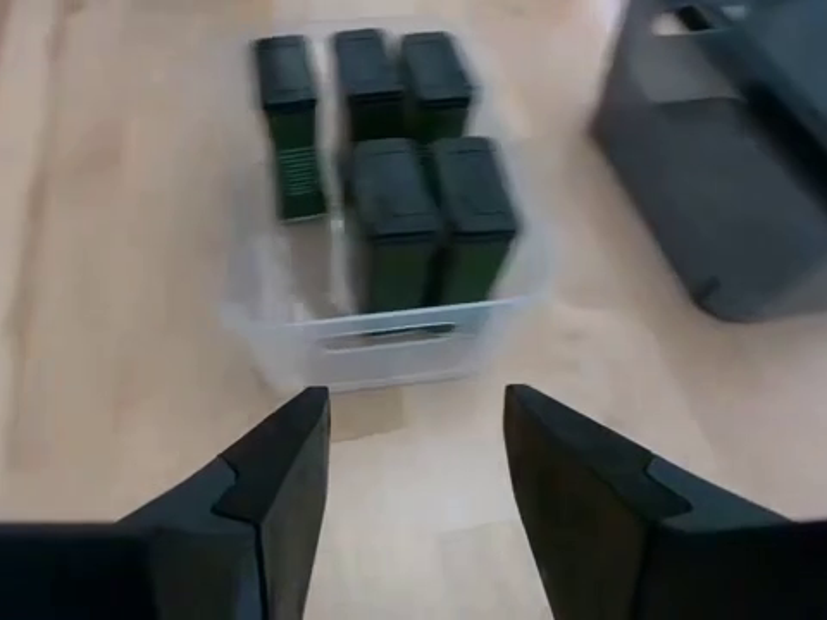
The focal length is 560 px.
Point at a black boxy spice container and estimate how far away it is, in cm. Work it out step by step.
Location: (286, 85)
Endpoints: (278, 36), (307, 216)
Size in the image = √((307 − 278)² + (216 − 36)²) = 182 px
True size ≈ 9.6 cm
Distance from the camera = focal length × true size / size in the image = 560 × 9.6 / 182 = 29.5 cm
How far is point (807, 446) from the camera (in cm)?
26.6
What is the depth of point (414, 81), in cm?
27.4
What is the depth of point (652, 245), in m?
0.331
